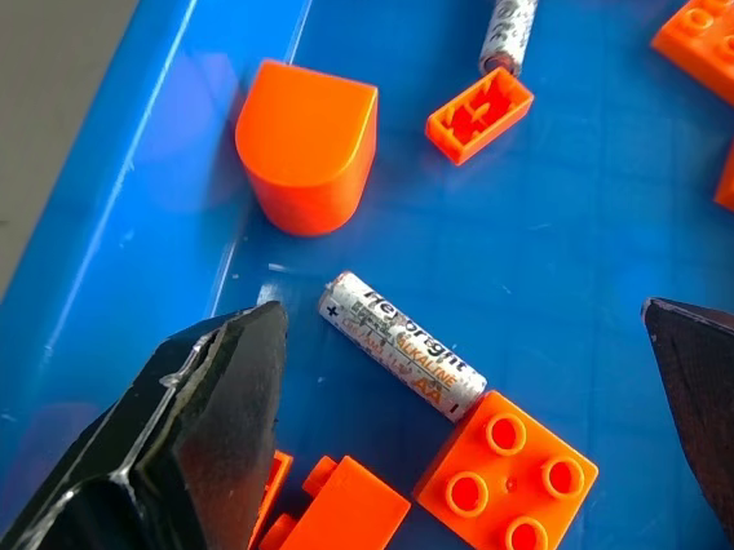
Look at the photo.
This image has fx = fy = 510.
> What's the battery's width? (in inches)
0.5 inches.
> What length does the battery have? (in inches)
1.8 inches.
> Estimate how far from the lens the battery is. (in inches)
4.9 inches.
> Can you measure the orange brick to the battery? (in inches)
1.5 inches.
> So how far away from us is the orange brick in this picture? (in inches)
4.4 inches.
